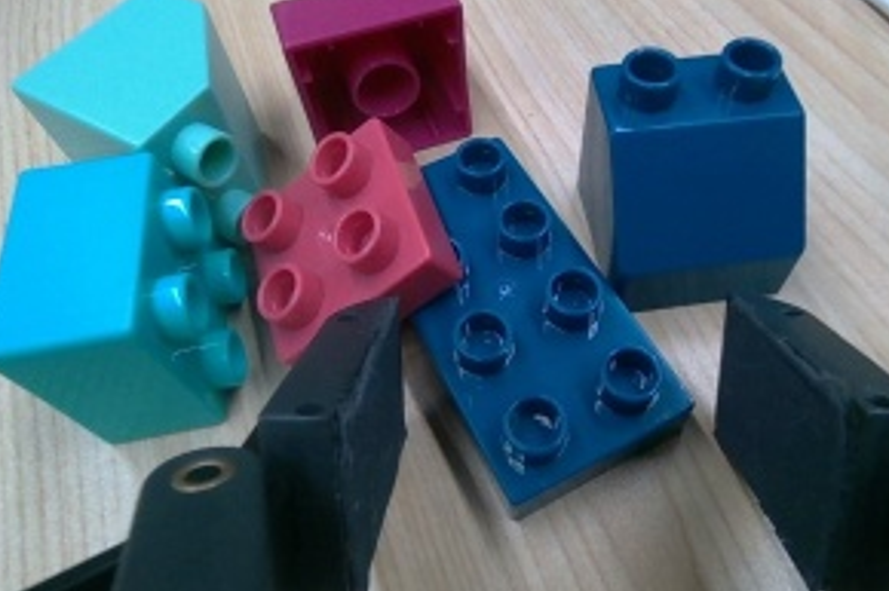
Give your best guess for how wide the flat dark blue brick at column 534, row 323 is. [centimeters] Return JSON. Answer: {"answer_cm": 2.8}
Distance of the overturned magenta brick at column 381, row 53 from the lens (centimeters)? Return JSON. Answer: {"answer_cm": 12.0}
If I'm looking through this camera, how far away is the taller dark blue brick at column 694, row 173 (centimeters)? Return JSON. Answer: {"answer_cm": 10.5}
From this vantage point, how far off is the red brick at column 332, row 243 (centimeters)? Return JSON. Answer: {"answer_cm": 10.2}
